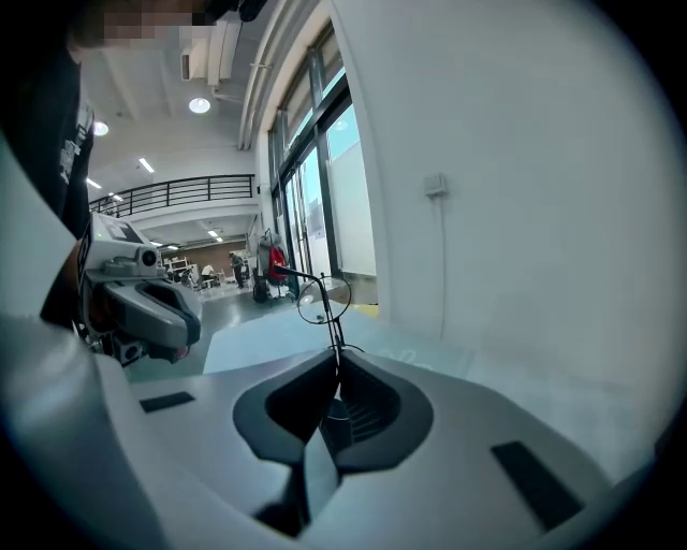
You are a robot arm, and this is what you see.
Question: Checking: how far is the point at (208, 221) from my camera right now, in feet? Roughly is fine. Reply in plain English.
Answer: Maybe 13 feet.

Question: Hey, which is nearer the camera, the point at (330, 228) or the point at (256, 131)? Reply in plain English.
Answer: It looks like the point at (330, 228) is nearer.

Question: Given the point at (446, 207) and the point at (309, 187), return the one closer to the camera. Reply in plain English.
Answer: The point at (446, 207), I think.

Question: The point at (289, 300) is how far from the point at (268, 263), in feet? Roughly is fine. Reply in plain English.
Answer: Close to 3 feet.

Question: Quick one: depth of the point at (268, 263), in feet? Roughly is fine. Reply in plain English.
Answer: Approximately 9 feet.

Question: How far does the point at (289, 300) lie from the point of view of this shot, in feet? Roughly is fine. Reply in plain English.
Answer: About 10 feet.

